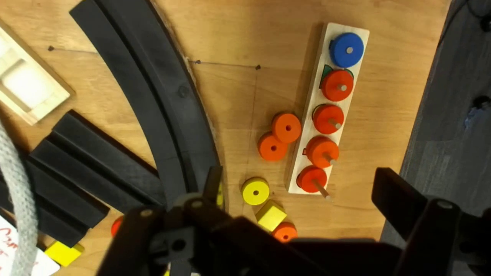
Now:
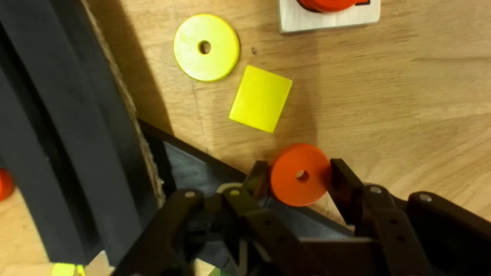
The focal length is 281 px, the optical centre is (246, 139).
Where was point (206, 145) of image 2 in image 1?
hidden
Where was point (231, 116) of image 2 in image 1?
[259, 221]
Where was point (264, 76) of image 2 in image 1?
[277, 209]
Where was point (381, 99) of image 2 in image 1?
[317, 217]
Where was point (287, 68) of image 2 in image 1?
[284, 201]
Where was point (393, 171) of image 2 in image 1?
hidden
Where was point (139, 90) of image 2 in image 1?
hidden
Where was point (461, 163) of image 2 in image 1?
hidden
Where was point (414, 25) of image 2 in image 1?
[336, 193]
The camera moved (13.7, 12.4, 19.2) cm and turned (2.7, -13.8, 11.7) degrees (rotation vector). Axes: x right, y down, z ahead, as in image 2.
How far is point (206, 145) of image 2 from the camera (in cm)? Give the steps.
Match in image 1: hidden, so can't triangulate
Depth by eye ≈ 18.2 cm
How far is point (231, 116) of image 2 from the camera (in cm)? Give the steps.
Match in image 1: (259, 221)
Lens distortion: small
Without the rotation = (259, 221) rotated by (-2.7, 13.8, -11.7) degrees = (349, 228)
Parallax in x = 349 - 231 = 118 px
Pixels from centre = 349 - 246 = 103 px
Depth = (focal length * move right - pixels from centre * move ahead) / parallax = (281 * 13.7 - 103 * 19.2) / 118 = (3849.7 - 1977.6) / 118 = 1872.1 / 118 = 15.9 cm
